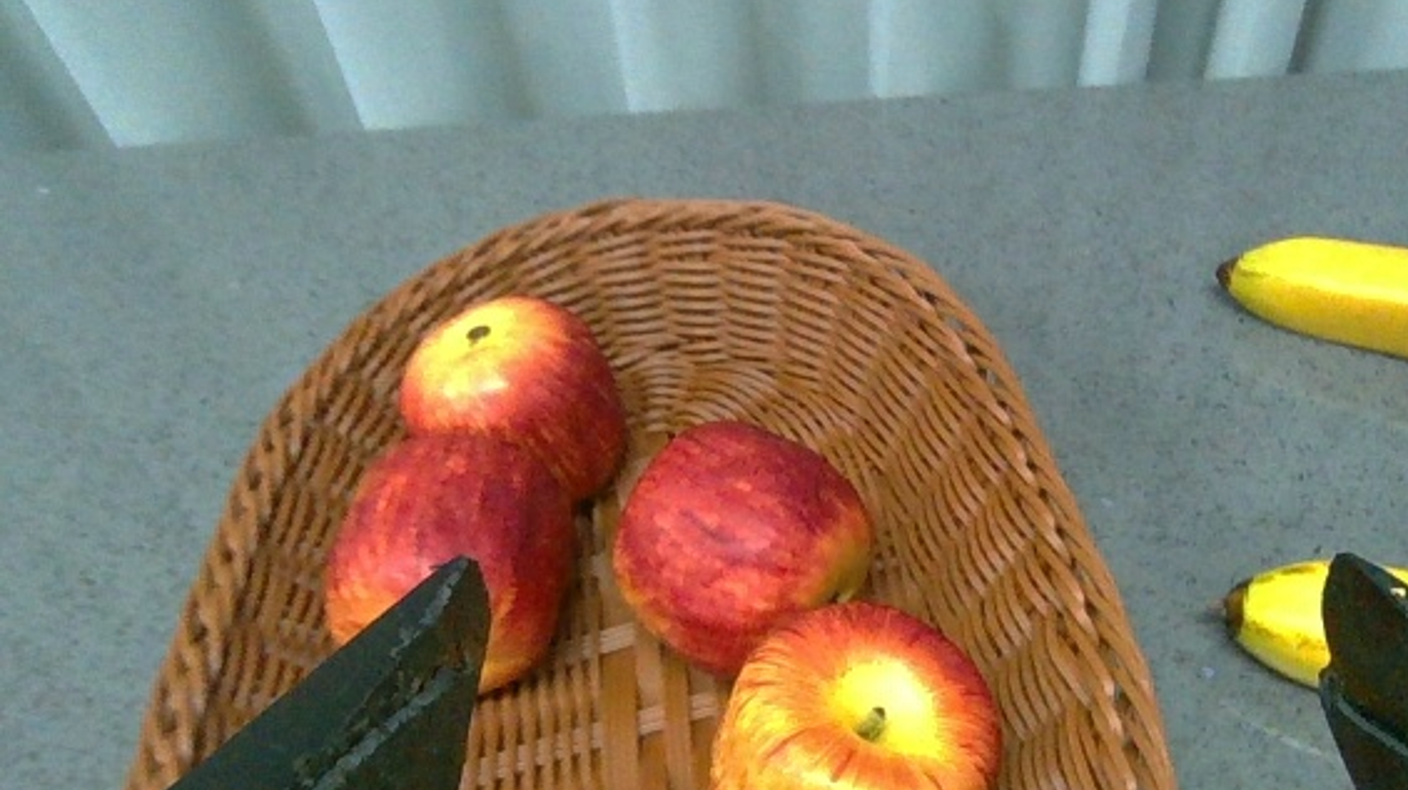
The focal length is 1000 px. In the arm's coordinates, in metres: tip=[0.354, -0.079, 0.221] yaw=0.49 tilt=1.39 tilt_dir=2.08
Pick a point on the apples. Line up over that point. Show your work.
Apples: pixel (853, 761)
Going straight down, the gripper lands: below the picture
Gap right in the picture ≈ -0.003 m
Gap up in the picture ≈ 0.043 m
Picture right, in the arm's axes = (cos(yaw), sin(yaw)) = (cos(0.49), sin(0.49)) = (0.882, 0.471)
Picture up, in the arm's axes = (-sin(yaw), cos(yaw)) = (-0.471, 0.882)
Move = gap right · picture right + gap up · picture up = -0.003 · (0.882, 0.471) + 0.043 · (-0.471, 0.882) = (-0.023, 0.037) m
New position = tip + move = (0.354, -0.079) + (-0.023, 0.037) = (0.331, -0.042) m
Distance to move = √((-0.023)² + 0.037²) = 0.044 m
Lined up before the move (within 0.02 m)? 0.044 ≥ 0.02, so no
